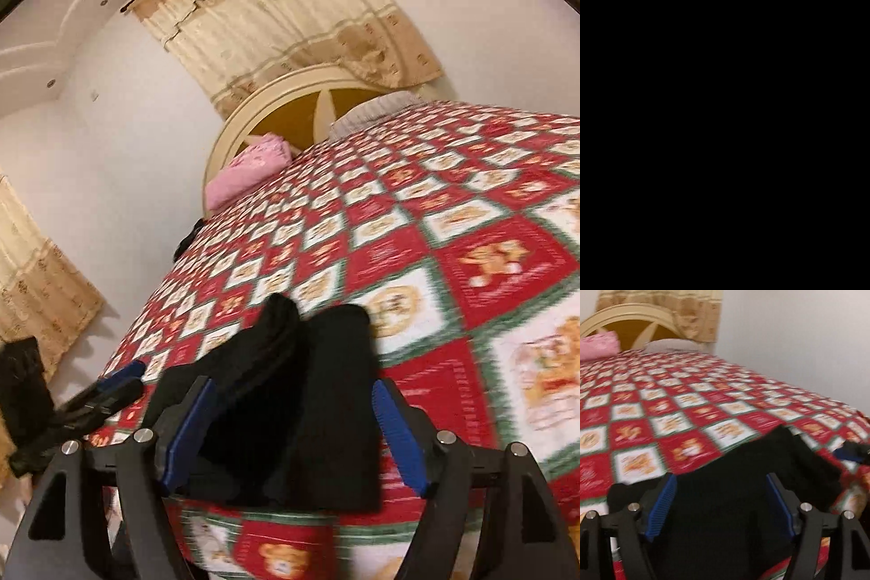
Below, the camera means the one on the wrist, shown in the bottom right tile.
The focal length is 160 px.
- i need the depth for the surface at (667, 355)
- 111.1cm
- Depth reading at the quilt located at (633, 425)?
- 31.3cm
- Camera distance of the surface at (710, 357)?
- 124.9cm
